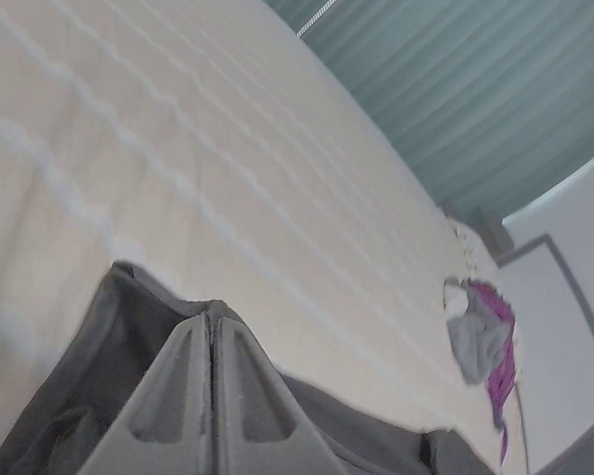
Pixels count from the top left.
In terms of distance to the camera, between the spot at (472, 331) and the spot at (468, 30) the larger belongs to the spot at (468, 30).
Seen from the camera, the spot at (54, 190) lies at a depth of 137 mm.
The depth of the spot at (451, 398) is 529 mm.
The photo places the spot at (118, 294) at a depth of 146 mm.
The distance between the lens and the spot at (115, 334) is 137 mm.
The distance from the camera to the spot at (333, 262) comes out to 376 mm.
